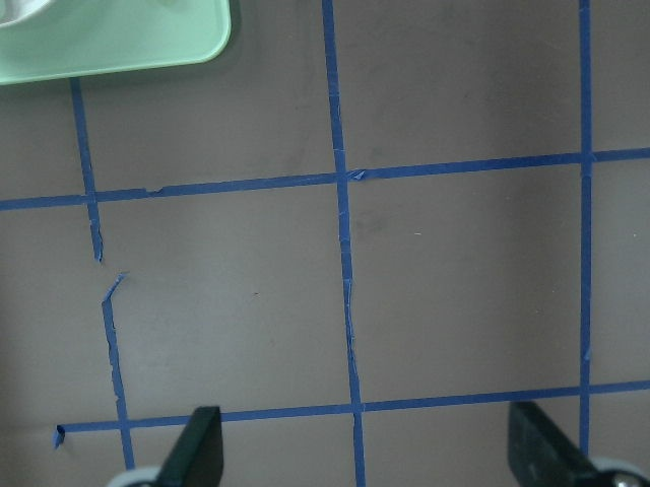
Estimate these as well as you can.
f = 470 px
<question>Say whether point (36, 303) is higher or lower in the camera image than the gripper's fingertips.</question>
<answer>higher</answer>
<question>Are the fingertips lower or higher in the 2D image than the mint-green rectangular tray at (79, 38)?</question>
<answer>lower</answer>
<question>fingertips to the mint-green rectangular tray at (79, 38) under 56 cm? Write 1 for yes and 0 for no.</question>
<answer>1</answer>
